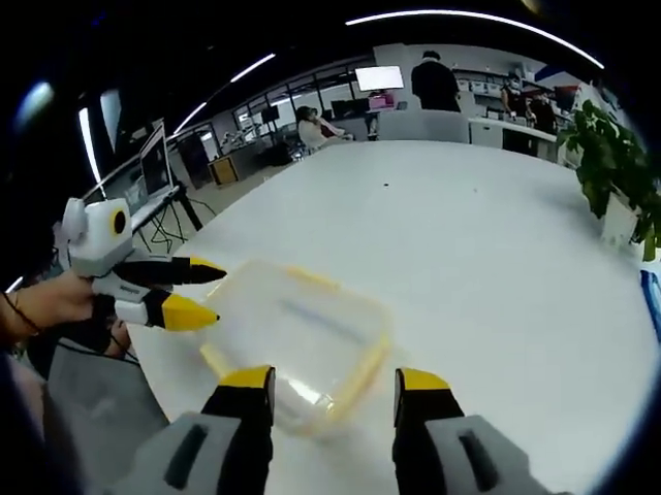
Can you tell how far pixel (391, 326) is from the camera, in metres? 0.213
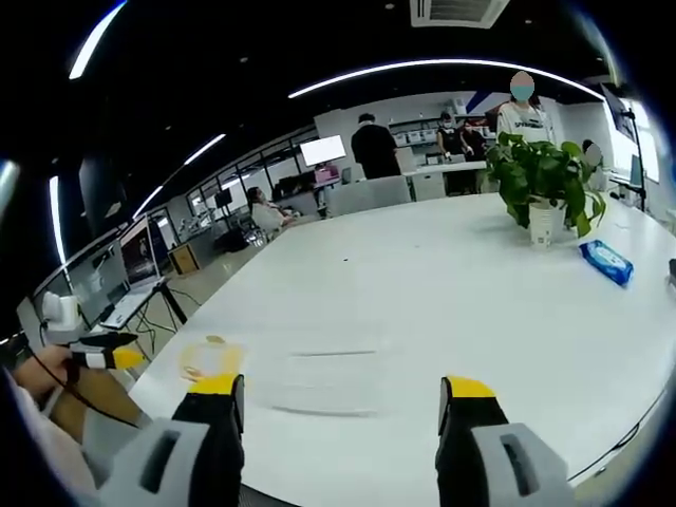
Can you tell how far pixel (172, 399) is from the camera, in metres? 0.298
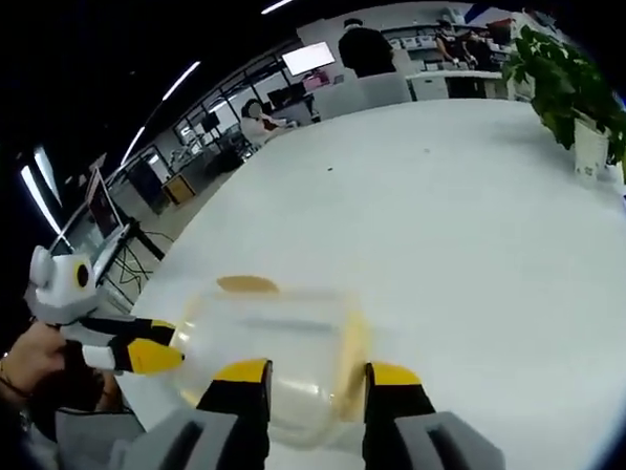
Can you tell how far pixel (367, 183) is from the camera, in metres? 0.368
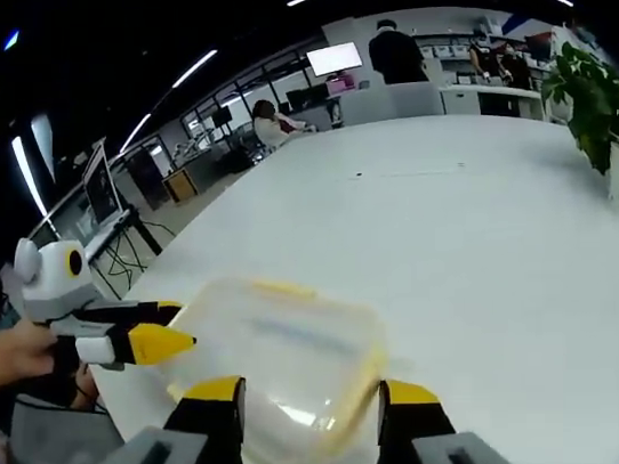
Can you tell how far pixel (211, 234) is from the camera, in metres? 0.508
